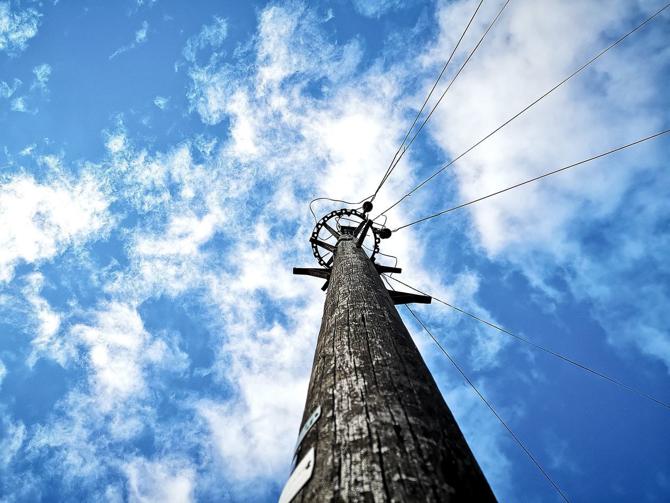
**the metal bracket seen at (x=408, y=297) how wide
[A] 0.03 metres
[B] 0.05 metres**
B

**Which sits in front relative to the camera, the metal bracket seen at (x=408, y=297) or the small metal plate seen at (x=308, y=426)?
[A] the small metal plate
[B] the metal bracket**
A

